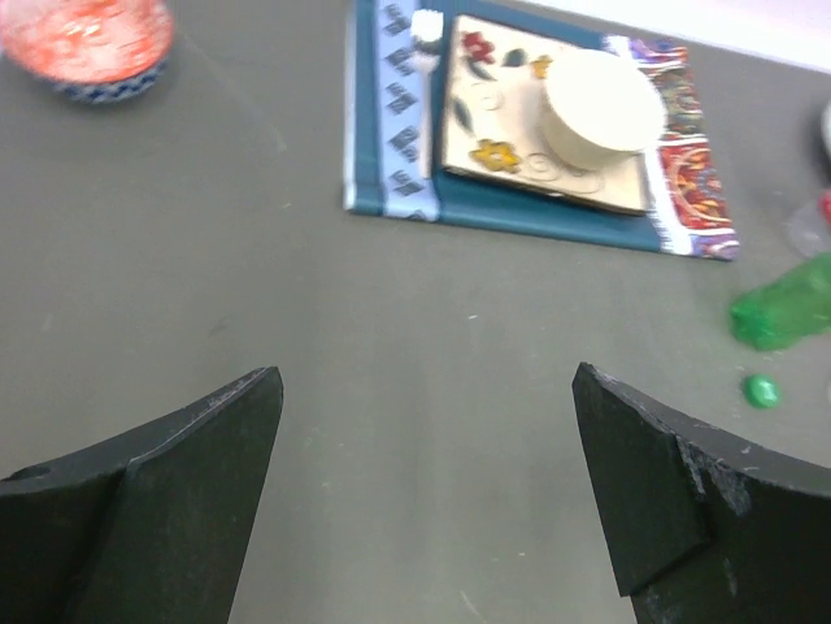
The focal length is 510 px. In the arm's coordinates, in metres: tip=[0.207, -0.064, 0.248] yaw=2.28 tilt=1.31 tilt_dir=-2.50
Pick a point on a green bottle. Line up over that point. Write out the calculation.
Green bottle: at (786, 311)
Spot straight below the gripper: (343, 475)
Gap right in the image ≈ 0.362 m
Gap up in the image ≈ 0.140 m
Image right, in the arm's axes = (cos(yaw), sin(yaw)) = (cos(2.28), sin(2.28)) = (-0.651, 0.759)
Image up, in the arm's axes = (-sin(yaw), cos(yaw)) = (-0.759, -0.651)
Move = gap right × image right + gap up × image up = 0.362 × (-0.651, 0.759) + 0.140 × (-0.759, -0.651) = (-0.342, 0.184) m
Goal = tip + move = (0.207, -0.064) + (-0.342, 0.184) = (-0.135, 0.120) m
Distance to move = √((-0.342)² + 0.184²) = 0.388 m
Already lined up (within 0.02 m)? 0.388 ≥ 0.02, so no
